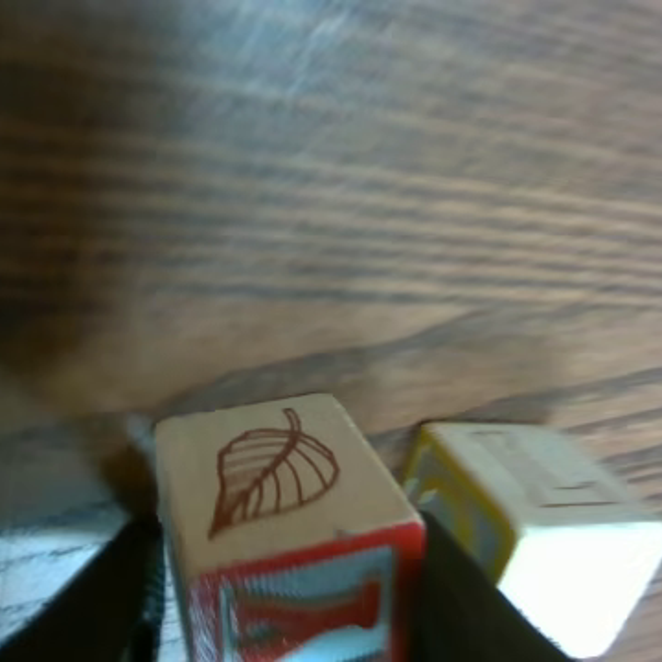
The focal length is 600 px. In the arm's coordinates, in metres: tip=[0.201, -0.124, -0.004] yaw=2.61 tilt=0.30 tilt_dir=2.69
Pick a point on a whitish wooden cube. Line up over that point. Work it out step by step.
Whitish wooden cube: at (565, 539)
Spot straight below the gripper: (253, 504)
Offset right in the picture ≈ 0.039 m
Offset up in the picture ≈ 0.008 m, after correcting for the viewing angle (in raw pixels, the point is below the landing spot)
Picture right, in the arm's axes = (cos(yaw), sin(yaw)) = (cos(2.61), sin(2.61)) = (-0.862, 0.507)
Picture up, in the arm's axes = (-sin(yaw), cos(yaw)) = (-0.507, -0.862)
Move = offset right × picture right + offset up × picture up = 0.039 × (-0.862, 0.507) + 0.008 × (-0.507, -0.862) = (-0.038, 0.013) m
Target = tip + move = (0.201, -0.124) + (-0.038, 0.013) = (0.163, -0.111) m
Distance to move = √((-0.038)² + 0.013²) = 0.040 m
Lined up before moving (within 0.02 m)? 0.040 ≥ 0.02, so no
